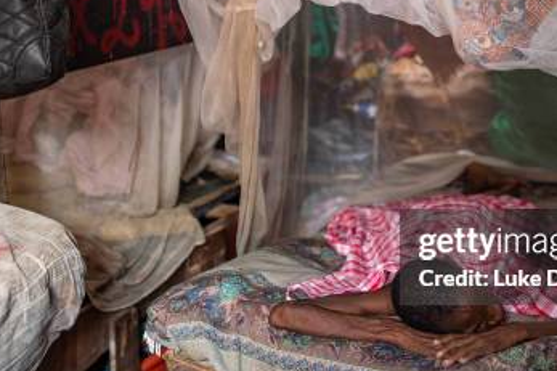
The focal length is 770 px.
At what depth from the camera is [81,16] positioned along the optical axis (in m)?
2.42

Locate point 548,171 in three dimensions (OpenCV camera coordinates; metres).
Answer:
(1.52, -0.08, 4.28)

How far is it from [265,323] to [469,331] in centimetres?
60

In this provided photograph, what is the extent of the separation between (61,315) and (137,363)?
3.48 feet

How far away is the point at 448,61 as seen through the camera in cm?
440

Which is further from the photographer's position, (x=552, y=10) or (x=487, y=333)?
(x=487, y=333)

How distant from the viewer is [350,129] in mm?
4471

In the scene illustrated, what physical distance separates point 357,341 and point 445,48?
257 centimetres

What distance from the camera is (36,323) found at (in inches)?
74.2

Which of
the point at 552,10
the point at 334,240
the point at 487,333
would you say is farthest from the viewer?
the point at 334,240

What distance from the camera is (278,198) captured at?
3643mm

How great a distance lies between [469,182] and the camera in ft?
13.3

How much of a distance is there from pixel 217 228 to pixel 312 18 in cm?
137

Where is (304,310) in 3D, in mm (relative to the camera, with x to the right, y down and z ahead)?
(76, 365, 2266)

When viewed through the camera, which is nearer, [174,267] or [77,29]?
[77,29]

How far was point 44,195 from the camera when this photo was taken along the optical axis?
3.17 m

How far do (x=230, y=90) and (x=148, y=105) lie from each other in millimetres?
1028

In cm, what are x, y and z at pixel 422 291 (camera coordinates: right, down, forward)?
(43, 31, 228)

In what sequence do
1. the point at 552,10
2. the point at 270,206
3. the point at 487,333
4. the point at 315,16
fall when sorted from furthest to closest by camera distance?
the point at 315,16 → the point at 270,206 → the point at 487,333 → the point at 552,10

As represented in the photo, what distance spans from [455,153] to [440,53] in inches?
22.9

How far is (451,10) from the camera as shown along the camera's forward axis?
1888 millimetres

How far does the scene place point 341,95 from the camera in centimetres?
448

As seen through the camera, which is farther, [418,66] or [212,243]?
[418,66]
